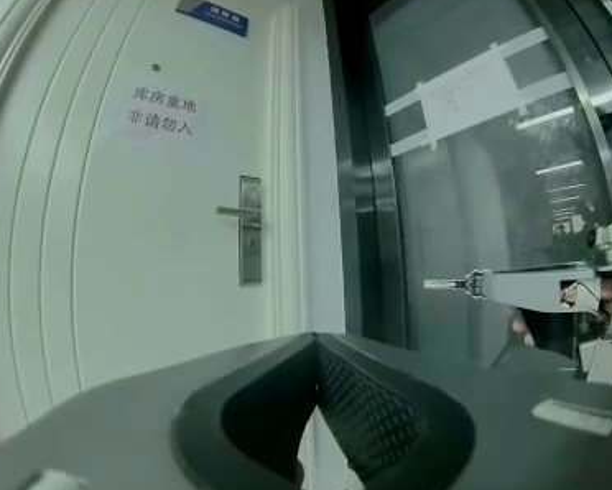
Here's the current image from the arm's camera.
Question: I'd like the distance from the camera to the point at (443, 214). [cm]
Answer: 74.3

Question: the point at (349, 339) or the point at (398, 252) nearer to camera
Answer: point at (349, 339)

Question: is the blue plate seen at (214, 15) further away than 40 centimeters from cam
Answer: Yes

Question: Estimate the depth separation of the point at (308, 206) relative to the point at (176, 385). [cm]
Answer: 78.2

Question: How far does the camera sit from the point at (514, 175) (cm)?
Answer: 55.0

Question: Guess how far the point at (311, 232) is from the lens. [cm]
Answer: 85.0

Question: The point at (176, 385) to the blue plate seen at (214, 15), how far (cm)?
Answer: 114.5

